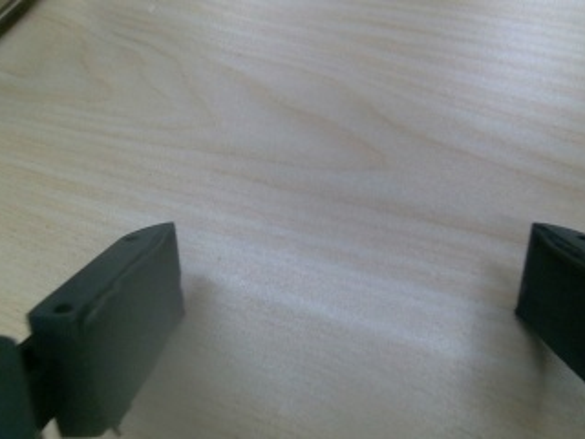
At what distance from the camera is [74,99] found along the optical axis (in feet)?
0.449

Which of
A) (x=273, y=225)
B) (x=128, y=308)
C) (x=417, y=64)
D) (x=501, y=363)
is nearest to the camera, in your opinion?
(x=128, y=308)

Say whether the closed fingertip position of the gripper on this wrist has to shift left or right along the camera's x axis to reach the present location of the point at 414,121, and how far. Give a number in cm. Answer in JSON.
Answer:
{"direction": "right", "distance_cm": 2.4}

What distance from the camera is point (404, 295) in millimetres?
100

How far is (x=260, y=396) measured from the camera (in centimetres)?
9.1

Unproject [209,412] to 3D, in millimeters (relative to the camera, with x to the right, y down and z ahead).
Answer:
(-19, 43, 90)

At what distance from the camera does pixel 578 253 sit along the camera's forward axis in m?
0.070

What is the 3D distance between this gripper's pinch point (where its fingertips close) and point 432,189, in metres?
0.030

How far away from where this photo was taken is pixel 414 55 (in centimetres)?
14.0

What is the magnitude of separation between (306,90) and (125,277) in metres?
0.091

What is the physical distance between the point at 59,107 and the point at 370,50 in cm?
10.8

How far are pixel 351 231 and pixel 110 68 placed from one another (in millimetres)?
104

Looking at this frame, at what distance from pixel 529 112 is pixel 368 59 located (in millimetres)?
57

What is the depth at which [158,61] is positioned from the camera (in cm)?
14.4

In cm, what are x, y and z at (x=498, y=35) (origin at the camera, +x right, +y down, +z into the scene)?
(7.7, -6.8, 14.3)

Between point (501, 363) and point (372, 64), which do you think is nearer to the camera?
point (501, 363)

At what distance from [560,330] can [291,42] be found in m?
0.123

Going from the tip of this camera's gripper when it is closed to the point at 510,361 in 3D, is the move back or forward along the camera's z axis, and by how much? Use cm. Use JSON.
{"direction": "back", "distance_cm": 2.0}

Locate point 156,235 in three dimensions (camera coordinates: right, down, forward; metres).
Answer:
(-0.027, 0.003, 0.081)

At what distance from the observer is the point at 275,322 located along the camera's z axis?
99 millimetres

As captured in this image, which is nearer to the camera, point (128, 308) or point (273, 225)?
point (128, 308)

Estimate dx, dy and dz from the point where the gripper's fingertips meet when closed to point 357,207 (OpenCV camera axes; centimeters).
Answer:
(0.3, -1.0, 0.1)

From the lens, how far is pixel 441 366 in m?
0.092

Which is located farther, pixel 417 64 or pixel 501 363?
pixel 417 64

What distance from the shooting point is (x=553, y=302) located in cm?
7.6

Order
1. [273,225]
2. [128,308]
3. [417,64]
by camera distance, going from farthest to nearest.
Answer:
[417,64] → [273,225] → [128,308]

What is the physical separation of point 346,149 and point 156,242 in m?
0.067
